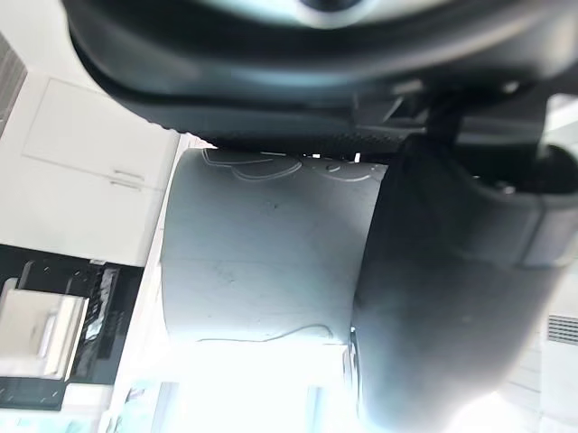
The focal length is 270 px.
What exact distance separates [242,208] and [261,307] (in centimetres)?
2.8

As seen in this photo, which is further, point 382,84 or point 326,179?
point 326,179

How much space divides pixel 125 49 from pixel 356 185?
6.0cm

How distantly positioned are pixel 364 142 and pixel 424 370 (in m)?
0.056

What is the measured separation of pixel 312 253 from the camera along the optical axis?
73mm

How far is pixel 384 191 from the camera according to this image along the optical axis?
0.061 meters

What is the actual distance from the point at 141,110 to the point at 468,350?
8.7 cm

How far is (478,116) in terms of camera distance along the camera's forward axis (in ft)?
0.144

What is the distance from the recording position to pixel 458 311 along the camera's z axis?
5.1 centimetres

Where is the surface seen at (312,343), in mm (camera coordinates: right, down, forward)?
(3, 32, 77)

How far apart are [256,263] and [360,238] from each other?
0.029m

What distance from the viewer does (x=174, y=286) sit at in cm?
7.2

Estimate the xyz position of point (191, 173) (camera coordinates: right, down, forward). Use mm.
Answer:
(-31, -16, 76)

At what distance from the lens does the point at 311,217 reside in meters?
0.074

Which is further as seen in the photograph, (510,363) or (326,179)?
(326,179)

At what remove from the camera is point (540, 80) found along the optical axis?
4.3 centimetres

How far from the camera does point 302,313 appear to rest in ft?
0.249

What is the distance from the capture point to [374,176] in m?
0.081

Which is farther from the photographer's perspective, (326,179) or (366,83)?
(326,179)

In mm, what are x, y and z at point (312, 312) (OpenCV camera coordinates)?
(3, 23, 76)
